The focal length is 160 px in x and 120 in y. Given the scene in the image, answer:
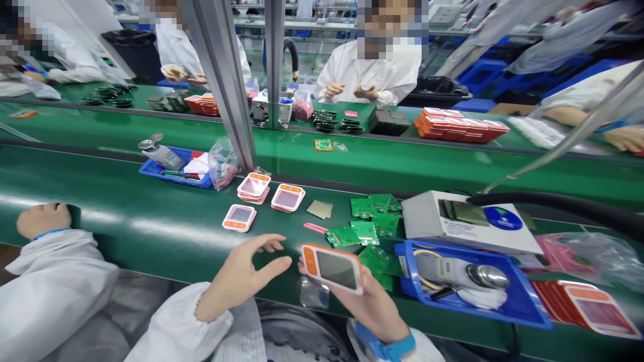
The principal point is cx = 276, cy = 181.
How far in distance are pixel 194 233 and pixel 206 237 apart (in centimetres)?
3.3

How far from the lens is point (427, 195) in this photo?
368mm

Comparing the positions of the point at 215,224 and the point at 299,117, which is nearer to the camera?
the point at 215,224

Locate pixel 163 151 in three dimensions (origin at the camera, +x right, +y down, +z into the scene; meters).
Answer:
(-0.317, -0.111, 0.450)

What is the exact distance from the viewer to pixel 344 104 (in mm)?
895

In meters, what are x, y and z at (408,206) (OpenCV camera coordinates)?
(0.344, 0.089, 0.423)

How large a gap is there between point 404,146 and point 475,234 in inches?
18.25

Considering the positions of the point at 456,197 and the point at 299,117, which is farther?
the point at 299,117

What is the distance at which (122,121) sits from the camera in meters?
1.30

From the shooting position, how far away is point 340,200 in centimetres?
45.9

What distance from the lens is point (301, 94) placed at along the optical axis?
651 mm

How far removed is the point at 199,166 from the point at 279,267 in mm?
410

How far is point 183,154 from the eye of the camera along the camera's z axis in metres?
0.53

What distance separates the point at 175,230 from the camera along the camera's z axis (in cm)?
40.8

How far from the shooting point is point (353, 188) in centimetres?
48.4

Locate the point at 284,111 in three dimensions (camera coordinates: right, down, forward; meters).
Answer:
(0.030, -0.370, 0.645)

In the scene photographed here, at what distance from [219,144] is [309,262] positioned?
13.59 inches

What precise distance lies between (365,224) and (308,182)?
20.6cm

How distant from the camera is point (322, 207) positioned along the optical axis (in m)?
0.44

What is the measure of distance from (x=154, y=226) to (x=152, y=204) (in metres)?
0.09
